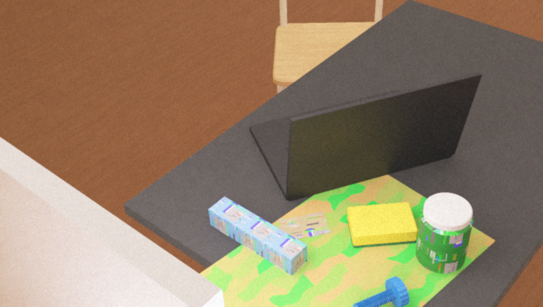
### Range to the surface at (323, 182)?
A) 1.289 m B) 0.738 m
A

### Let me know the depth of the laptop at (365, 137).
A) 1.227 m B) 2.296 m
A

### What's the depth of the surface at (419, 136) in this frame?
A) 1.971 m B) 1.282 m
B

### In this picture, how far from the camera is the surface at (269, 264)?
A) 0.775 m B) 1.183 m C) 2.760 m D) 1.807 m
B

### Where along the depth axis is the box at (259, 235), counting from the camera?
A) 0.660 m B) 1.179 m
B

